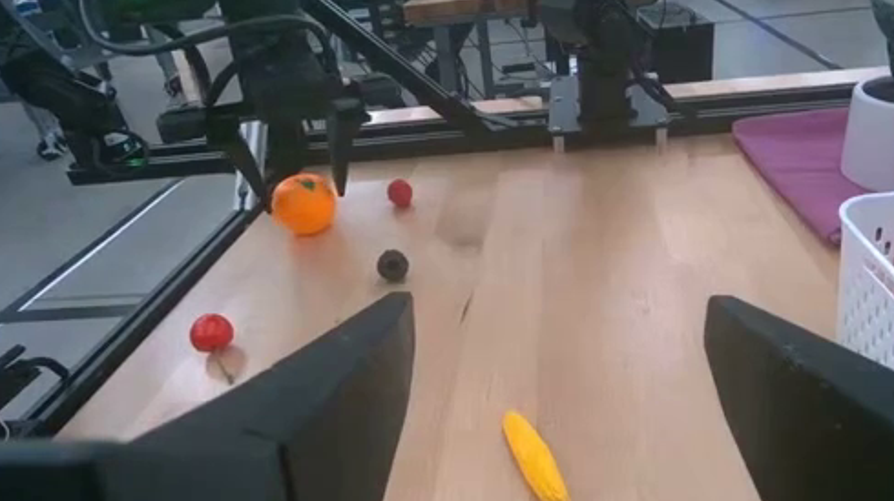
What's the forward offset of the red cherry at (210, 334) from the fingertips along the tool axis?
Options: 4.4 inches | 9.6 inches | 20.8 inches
9.6 inches
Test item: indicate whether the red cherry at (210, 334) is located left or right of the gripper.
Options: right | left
left
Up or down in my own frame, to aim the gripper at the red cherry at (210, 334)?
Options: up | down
down
